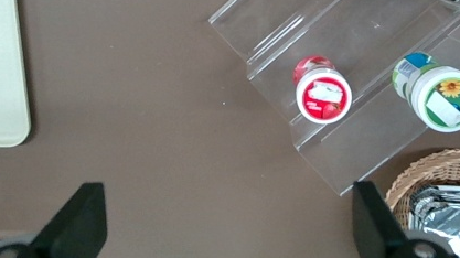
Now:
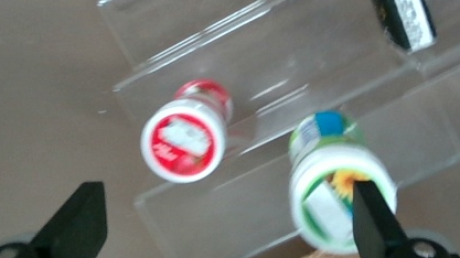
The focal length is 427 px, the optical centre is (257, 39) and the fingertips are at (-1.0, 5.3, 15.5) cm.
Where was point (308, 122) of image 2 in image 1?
[403, 63]
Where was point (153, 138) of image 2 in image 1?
[305, 98]
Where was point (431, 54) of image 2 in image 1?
out of view
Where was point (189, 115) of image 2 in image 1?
[325, 77]
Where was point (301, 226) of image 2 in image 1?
[427, 123]
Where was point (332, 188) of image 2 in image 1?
[441, 93]
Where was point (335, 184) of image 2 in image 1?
[442, 90]
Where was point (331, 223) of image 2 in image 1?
[445, 113]
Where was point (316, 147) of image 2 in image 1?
[421, 73]
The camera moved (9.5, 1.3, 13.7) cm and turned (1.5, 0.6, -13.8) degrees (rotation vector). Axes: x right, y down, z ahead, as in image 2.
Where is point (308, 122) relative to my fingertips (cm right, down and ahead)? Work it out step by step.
Match in image 1: (403, 63)
Lens distortion: small
Corrected for the turn = (403, 63) rotated by (-1.5, -0.6, 13.8) degrees = (387, 108)
Disparity in x = 387 − 308 = 79 px
Pixels from centre = 387 − 257 = 130 px
Depth = (focal length × move right − pixels from centre × move ahead) / disparity = (427 × 9.5 − 130 × 13.7) / 79 = (4056.5 − 1781) / 79 = 2275.5 / 79 = 28.8 cm
Right of the camera = (x − centre x) × depth / focal length = (308 − 257) × 28.8 / 427 = 3.4 cm
Down from the camera = (y − centre y) × depth / focal length = (122 − 39) × 28.8 / 427 = 5.6 cm
From the fingertips = (right, down, depth) − fingertips = (3.4, 5.6, 28.8) − (-1.0, 5.3, 15.5) = (4.4, 0.3, 13.3) cm
Is that point where the fingertips would close? no
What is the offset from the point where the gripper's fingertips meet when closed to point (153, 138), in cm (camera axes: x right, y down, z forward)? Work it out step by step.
Match in image 1: (305, 98)
Lens distortion: small
Corrected for the turn = (305, 98) rotated by (-1.5, -0.6, 13.8) degrees = (284, 119)
Disparity in x = 284 − 153 = 131 px
Pixels from centre = 284 − 257 = 27 px
Depth = (focal length × move right − pixels from centre × move ahead) / disparity = (427 × 9.5 − 27 × 13.7) / 131 = (4056.5 − 369.9) / 131 = 3686.6 / 131 = 28.1 cm
Right of the camera = (x − centre x) × depth / focal length = (153 − 257) × 28.1 / 427 = -6.8 cm
Down from the camera = (y − centre y) × depth / focal length = (138 − 39) × 28.1 / 427 = 6.5 cm
From the fingertips = (right, down, depth) − fingertips = (-6.8, 6.5, 28.1) − (-1.0, 5.3, 15.5) = (-5.8, 1.2, 12.6) cm
Is that point where the fingertips would close? no
